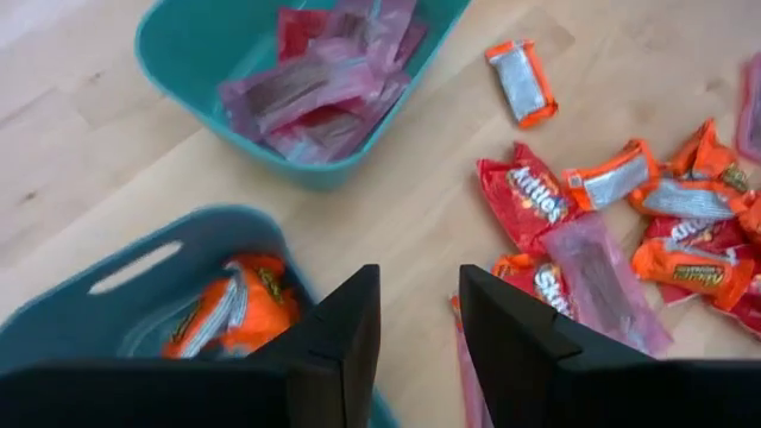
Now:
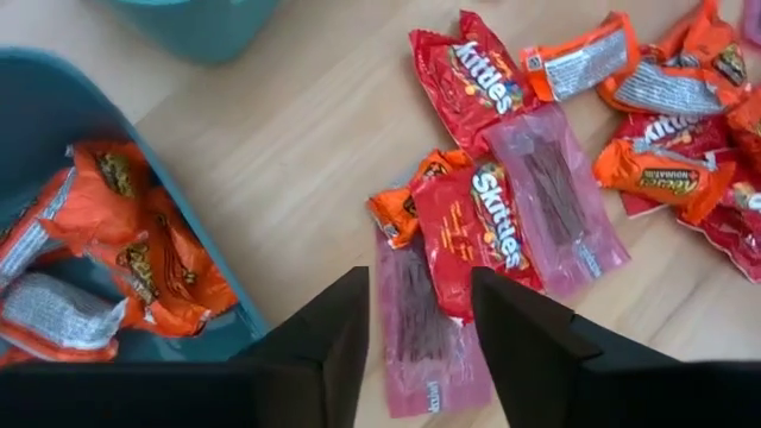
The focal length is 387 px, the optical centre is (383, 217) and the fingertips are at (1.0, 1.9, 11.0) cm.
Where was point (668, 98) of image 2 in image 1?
[688, 206]
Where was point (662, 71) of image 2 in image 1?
[680, 185]
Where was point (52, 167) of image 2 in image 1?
[208, 276]
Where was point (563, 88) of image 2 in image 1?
[600, 200]
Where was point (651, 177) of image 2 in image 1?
[683, 271]
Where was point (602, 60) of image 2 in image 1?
[629, 177]
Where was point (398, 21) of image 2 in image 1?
[464, 151]
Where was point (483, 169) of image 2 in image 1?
[542, 269]
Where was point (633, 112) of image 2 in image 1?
[659, 216]
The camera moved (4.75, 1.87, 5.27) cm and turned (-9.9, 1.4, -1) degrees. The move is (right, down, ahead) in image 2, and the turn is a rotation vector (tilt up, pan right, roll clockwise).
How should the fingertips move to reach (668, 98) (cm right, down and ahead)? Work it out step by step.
Match in image 1: (688, 206)
Lens distortion: small
With the camera's turn undone = (688, 206) rotated by (9.9, -1.4, 1) degrees = (679, 144)
Parallax in y = 144 - 98 = 46 px
Pixels from centre = 144 - 217 = -73 px
Depth = (focal length * move down - pixels from centre * move ahead) / parallax = (387 * 1.87 - (-73) * 5.27) / 46 = (723.69 - (-384.71)) / 46 = 1108.4 / 46 = 24.1 cm
Right of the camera ~ 18.0 cm
Down from the camera ~ -7.5 cm
Offset = (right, down, depth) - fingertips = (18.0, -7.5, 24.1) - (1.0, 1.9, 11.0) = (17.0, -9.4, 13.1) cm
Would the fingertips close on that exact spot? no
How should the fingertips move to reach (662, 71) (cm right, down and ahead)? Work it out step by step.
Match in image 1: (680, 185)
Lens distortion: small
With the camera's turn undone = (680, 185) rotated by (9.9, -1.4, 1) degrees = (674, 122)
Parallax in y = 122 - 71 = 51 px
Pixels from centre = 122 - 217 = -95 px
Depth = (focal length * move down - pixels from centre * move ahead) / parallax = (387 * 1.87 - (-95) * 5.27) / 51 = (723.69 - (-500.65)) / 51 = 1224.34 / 51 = 24.0 cm
Right of the camera ~ 17.6 cm
Down from the camera ~ -9.1 cm
Offset = (right, down, depth) - fingertips = (17.6, -9.1, 24.0) - (1.0, 1.9, 11.0) = (16.6, -11.0, 13.0) cm
Would the fingertips close on that exact spot? no
